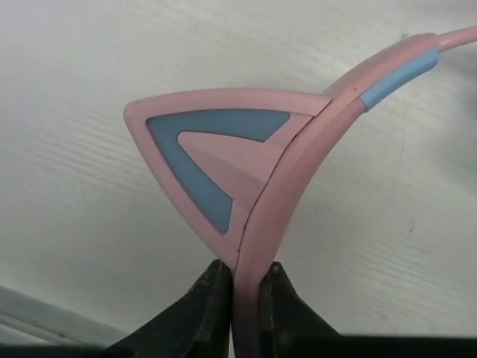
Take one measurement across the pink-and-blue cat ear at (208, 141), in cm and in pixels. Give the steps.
Actual span ≈ 4.0 cm
Edge pixels: (138, 101), (270, 176)
Span in the image = √((270 - 138)² + (176 - 101)²) = 152 px
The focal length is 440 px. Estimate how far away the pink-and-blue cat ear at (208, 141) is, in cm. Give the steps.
Distance = focal length · actual span / span in the image = 440 · 4.0 / 152 = 11.6 cm
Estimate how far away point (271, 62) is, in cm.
18.3
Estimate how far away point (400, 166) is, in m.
0.19
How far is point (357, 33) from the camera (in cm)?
18.1
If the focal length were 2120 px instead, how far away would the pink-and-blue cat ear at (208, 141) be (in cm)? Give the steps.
Distance = focal length · actual span / span in the image = 2120 · 4.0 / 152 = 55.8 cm
